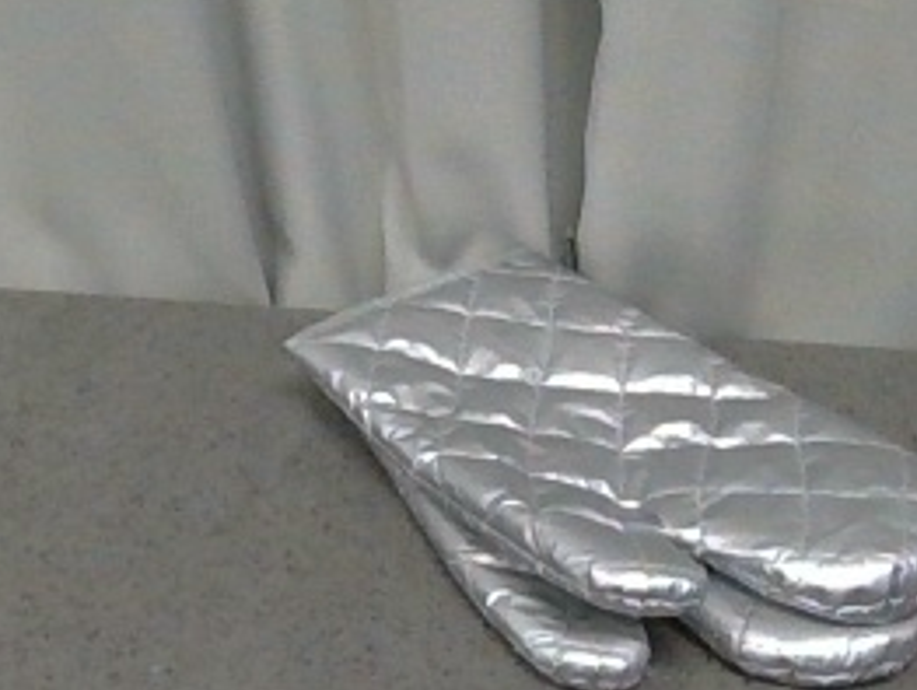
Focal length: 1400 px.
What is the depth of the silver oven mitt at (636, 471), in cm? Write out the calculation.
True span ≈ 26.6 cm
Edge pixels: (340, 316), (907, 614)
Span in pixels = √((907 − 340)² + (614 − 316)²) = 641 px
Depth = focal length × true span ÷ span in pixels = 1400 × 26.6 ÷ 641 = 58.1 cm
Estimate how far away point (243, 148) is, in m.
0.68
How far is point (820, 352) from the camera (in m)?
0.70
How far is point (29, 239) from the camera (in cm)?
70.7
